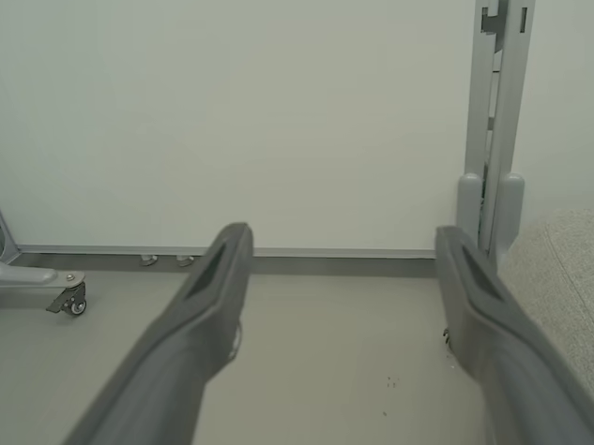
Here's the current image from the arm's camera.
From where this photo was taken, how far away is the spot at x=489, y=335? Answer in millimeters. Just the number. 81
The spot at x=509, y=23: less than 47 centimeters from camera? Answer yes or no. no
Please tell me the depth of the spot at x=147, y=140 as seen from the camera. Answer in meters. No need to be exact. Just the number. 0.85
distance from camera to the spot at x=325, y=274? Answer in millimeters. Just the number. 956
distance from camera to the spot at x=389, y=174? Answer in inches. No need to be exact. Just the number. 31
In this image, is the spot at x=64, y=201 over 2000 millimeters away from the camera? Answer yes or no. no
